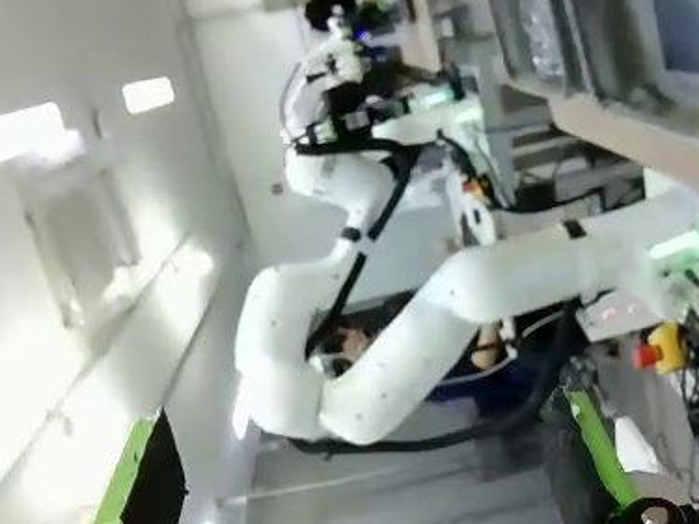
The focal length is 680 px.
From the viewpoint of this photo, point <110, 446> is 2.997 meters away.
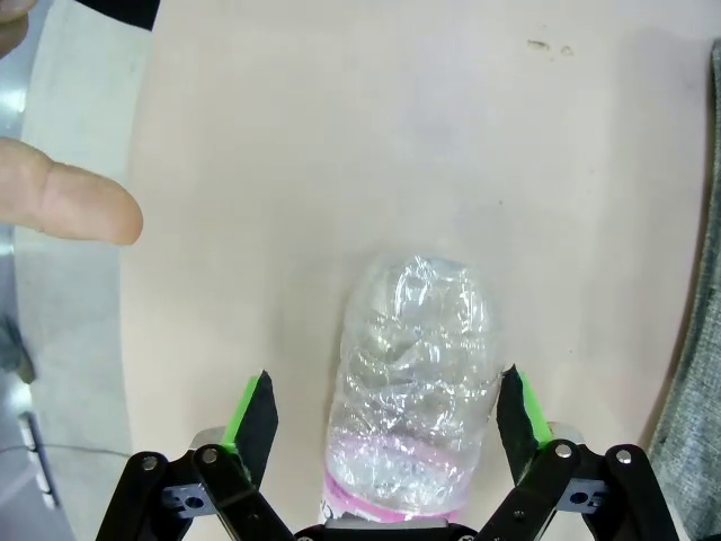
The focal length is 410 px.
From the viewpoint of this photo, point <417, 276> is 0.146 meters away.
